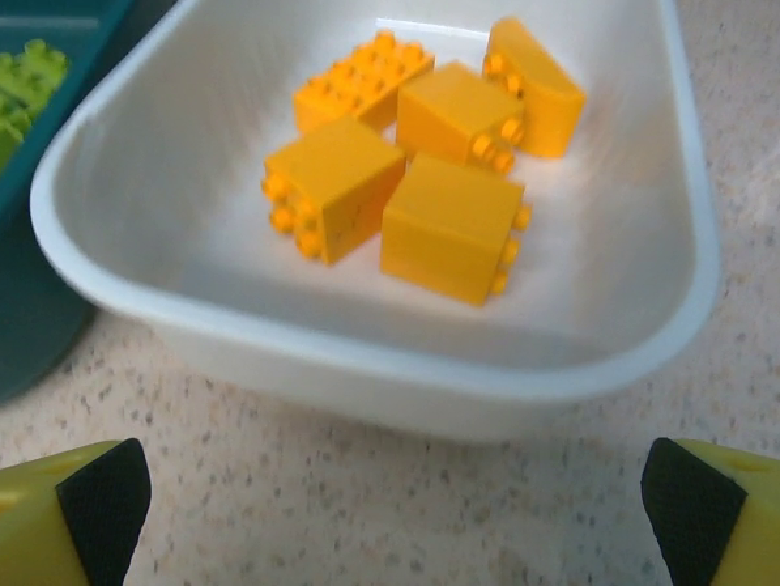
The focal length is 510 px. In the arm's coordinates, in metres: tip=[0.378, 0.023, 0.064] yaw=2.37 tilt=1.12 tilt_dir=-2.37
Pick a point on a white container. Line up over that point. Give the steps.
White container: at (359, 364)
Going straight down, the gripper lands at: (384, 533)
Error right in the picture ≈ -0.006 m
Error up in the picture ≈ 0.016 m
Picture right, in the arm's axes = (cos(yaw), sin(yaw)) = (cos(2.37), sin(2.37)) = (-0.717, 0.697)
Picture up, in the arm's axes = (-sin(yaw), cos(yaw)) = (-0.697, -0.717)
Move = error right * picture right + error up * picture up = -0.006 * (-0.717, 0.697) + 0.016 * (-0.697, -0.717) = (-0.007, -0.016) m
Goal = tip + move = (0.378, 0.023) + (-0.007, -0.016) = (0.371, 0.007) m
Distance to move = sqrt((-0.007)^2 + (-0.016)^2) = 0.017 m
Lined up already (within 0.02 m)? 0.017 < 0.02, so yes
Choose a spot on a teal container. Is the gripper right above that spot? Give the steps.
Teal container: at (18, 310)
Going straight down, the gripper lands at: (384, 533)
Error right in the picture ≈ -0.095 m
Error up in the picture ≈ 0.043 m
Picture right, in the arm's axes = (cos(yaw), sin(yaw)) = (cos(2.37), sin(2.37)) = (-0.717, 0.697)
Picture up, in the arm's axes = (-sin(yaw), cos(yaw)) = (-0.697, -0.717)
Move = error right * picture right + error up * picture up = -0.095 * (-0.717, 0.697) + 0.043 * (-0.697, -0.717) = (0.038, -0.097) m
Goal = tip + move = (0.378, 0.023) + (0.038, -0.097) = (0.416, -0.074) m
Distance to move = sqrt(0.038^2 + (-0.097)^2) = 0.104 m
Lined up (within 0.02 m)? 0.104 >= 0.02, so no
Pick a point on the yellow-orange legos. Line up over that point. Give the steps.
Yellow-orange legos: at (451, 226)
Going straight down, the gripper lands at: (384, 533)
Error right in the picture ≈ 0.019 m
Error up in the picture ≈ 0.078 m
Picture right, in the arm's axes = (cos(yaw), sin(yaw)) = (cos(2.37), sin(2.37)) = (-0.717, 0.697)
Picture up, in the arm's axes = (-sin(yaw), cos(yaw)) = (-0.697, -0.717)
Move = error right * picture right + error up * picture up = 0.019 * (-0.717, 0.697) + 0.078 * (-0.697, -0.717) = (-0.068, -0.043) m
Goal = tip + move = (0.378, 0.023) + (-0.068, -0.043) = (0.310, -0.020) m
Distance to move = sqrt((-0.068)^2 + (-0.043)^2) = 0.080 m
Lined up already (within 0.02 m)? 0.080 >= 0.02, so no
